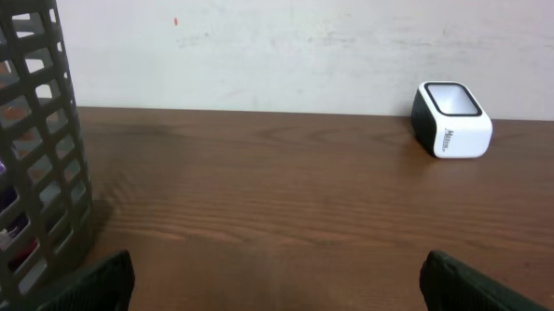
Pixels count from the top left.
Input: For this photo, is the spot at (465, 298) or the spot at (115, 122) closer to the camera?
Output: Looking at the spot at (465, 298) and the spot at (115, 122), what sits nearer the lens is the spot at (465, 298).
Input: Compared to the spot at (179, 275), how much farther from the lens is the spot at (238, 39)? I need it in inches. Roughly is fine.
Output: The additional distance from the camera to the spot at (238, 39), beyond the spot at (179, 275), is 10 inches.
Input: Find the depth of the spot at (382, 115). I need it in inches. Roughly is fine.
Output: The camera sees the spot at (382, 115) at a depth of 24 inches.
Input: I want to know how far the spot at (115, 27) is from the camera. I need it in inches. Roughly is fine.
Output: The range from the camera to the spot at (115, 27) is 21 inches.
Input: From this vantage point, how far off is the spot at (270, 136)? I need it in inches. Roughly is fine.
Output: The z-distance from the camera to the spot at (270, 136) is 21 inches.
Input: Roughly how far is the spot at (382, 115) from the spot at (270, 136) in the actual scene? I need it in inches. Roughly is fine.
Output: From the spot at (382, 115) to the spot at (270, 136) it is 10 inches.
